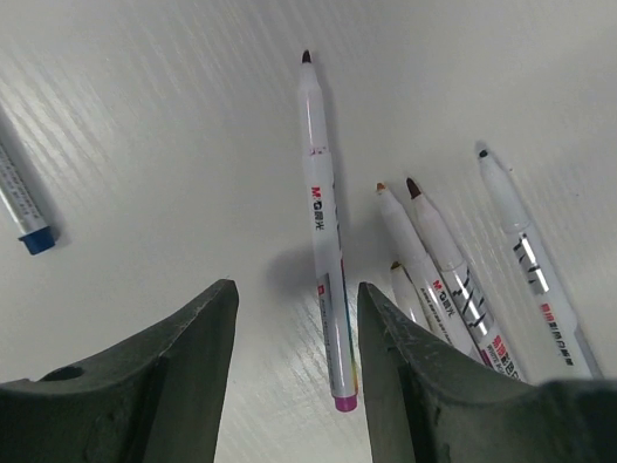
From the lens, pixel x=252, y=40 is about 150 mm away.
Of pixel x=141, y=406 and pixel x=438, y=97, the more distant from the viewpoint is pixel x=438, y=97.
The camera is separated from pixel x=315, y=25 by 149 mm.
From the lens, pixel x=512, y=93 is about 154 mm away.
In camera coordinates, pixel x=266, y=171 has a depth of 161 mm.
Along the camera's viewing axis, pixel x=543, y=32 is 149 mm out.
